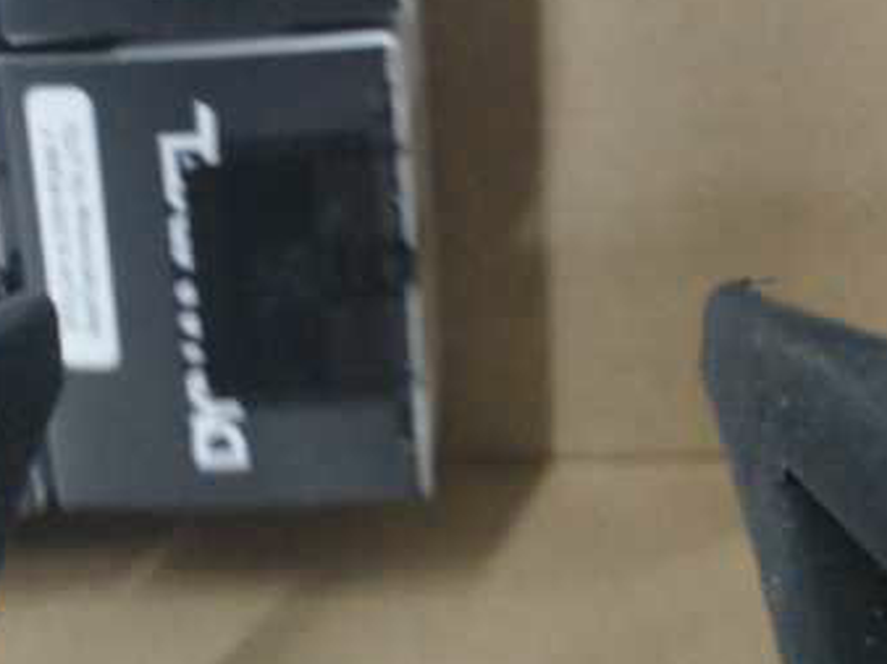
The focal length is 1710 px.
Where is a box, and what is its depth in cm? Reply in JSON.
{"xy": [216, 211], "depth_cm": 20.5}
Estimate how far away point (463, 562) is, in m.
0.244
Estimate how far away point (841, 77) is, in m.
0.245
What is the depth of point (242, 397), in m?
0.213
